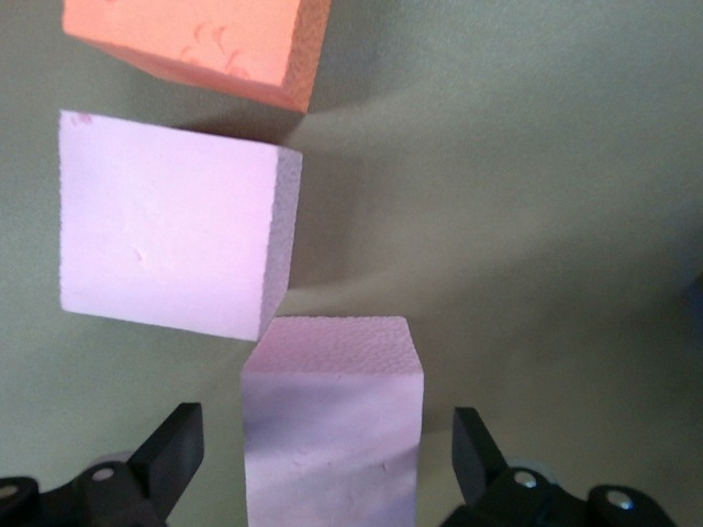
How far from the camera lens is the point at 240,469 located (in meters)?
0.210

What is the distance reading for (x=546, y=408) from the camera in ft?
0.659

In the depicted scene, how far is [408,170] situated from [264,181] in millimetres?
76

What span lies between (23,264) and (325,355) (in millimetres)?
147

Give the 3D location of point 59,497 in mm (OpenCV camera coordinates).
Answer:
(-71, 56, 102)

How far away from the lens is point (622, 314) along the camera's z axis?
0.190m

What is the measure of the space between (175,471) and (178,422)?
0.56 inches

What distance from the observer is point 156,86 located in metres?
0.172

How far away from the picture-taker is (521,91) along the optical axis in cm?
17.0

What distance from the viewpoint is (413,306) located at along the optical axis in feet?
0.626

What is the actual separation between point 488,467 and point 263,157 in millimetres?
105

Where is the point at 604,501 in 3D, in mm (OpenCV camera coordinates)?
(57, 53, 96)

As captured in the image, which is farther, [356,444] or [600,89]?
[600,89]

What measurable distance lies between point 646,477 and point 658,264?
0.353 feet

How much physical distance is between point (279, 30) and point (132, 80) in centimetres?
9.2

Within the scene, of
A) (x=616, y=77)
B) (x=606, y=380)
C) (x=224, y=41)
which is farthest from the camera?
(x=606, y=380)

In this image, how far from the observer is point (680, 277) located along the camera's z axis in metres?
0.186

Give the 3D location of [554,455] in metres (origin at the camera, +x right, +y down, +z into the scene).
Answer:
(0.097, 0.091, 0.206)

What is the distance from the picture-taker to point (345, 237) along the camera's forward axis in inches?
7.26

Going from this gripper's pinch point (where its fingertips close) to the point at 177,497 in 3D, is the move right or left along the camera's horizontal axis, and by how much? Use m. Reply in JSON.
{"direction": "left", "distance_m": 0.045}

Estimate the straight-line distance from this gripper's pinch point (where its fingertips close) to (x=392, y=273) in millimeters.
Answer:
70

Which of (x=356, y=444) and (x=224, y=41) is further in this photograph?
(x=356, y=444)

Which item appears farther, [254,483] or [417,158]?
[417,158]

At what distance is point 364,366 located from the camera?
5.55 inches

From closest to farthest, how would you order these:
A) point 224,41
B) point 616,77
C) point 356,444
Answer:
point 224,41 → point 356,444 → point 616,77

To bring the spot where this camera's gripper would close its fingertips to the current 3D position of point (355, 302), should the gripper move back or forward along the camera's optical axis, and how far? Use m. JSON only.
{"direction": "forward", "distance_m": 0.026}

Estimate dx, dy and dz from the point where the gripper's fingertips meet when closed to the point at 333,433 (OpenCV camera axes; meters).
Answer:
(0.003, -0.008, -0.025)
